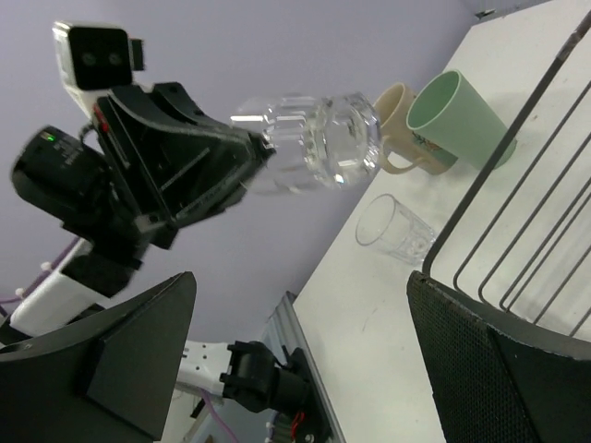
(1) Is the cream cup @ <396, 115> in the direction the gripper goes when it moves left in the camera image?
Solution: no
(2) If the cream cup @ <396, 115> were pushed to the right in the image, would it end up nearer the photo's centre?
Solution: no
